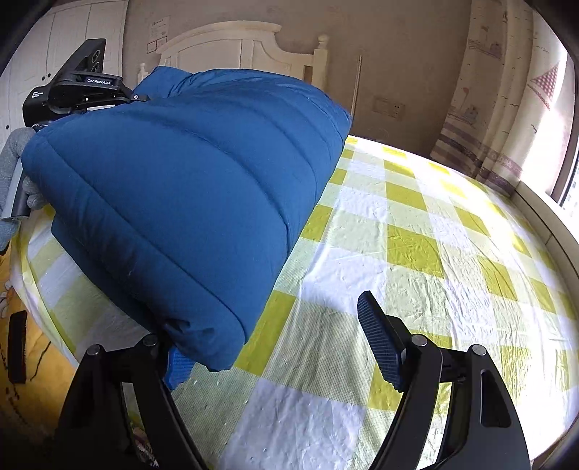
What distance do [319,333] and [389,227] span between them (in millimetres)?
126

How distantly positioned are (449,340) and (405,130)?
1197mm

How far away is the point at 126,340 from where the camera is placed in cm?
9.4

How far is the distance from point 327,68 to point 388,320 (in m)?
1.239

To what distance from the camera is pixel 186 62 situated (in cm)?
105.0

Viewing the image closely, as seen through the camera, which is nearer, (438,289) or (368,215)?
(438,289)

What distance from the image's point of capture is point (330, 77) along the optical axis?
947mm

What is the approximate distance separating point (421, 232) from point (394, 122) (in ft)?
3.545

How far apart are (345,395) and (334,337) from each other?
0.033 m

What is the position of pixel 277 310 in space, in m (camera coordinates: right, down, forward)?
(-0.008, 0.040, 0.121)

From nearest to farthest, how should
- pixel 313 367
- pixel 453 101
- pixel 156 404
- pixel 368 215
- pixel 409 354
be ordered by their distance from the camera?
pixel 156 404, pixel 409 354, pixel 313 367, pixel 368 215, pixel 453 101

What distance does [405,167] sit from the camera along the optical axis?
349 mm

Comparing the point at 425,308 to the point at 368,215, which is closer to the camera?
the point at 425,308

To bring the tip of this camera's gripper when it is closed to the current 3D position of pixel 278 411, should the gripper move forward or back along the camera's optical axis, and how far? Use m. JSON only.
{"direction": "back", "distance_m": 0.051}

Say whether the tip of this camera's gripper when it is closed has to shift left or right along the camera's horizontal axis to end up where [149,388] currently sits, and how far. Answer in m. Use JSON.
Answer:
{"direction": "left", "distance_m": 0.045}

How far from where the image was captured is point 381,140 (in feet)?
3.479

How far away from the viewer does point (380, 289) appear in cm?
13.8

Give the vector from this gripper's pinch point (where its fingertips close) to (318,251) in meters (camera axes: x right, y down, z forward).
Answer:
(0.019, -0.028, 0.032)

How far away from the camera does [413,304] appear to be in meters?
0.128

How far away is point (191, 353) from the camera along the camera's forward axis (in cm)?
6.8

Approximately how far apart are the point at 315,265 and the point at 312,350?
0.060 metres

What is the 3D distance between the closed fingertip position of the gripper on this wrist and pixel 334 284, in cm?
2.9

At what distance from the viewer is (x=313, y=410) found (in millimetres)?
80

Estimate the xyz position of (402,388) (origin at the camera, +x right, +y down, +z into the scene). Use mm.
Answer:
(39, 52, 58)

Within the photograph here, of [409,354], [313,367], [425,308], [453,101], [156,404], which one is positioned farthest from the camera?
[453,101]

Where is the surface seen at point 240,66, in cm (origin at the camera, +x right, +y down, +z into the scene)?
(-30.4, -102.8, 100.8)
